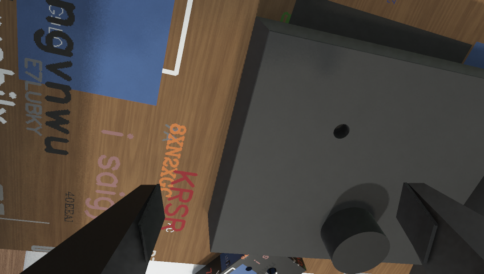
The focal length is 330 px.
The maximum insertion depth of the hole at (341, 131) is 0.4 inches.
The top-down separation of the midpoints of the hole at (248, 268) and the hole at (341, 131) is 6.6 inches.
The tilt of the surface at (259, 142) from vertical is 90°.
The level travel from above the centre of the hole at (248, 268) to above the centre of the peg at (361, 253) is 4.0 inches.
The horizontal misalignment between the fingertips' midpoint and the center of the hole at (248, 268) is 6.8 inches.
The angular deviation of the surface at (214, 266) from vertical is 0°.
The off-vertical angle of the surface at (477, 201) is 0°.
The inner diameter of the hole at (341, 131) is 0.4 inches.
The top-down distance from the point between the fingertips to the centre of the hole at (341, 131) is 2.6 inches.
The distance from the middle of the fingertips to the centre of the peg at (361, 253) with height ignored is 5.4 inches.
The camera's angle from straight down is 31°.
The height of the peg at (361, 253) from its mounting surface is 1.0 inches.
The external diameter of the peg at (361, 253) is 1.8 inches.
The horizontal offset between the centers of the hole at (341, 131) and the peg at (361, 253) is 3.7 inches.
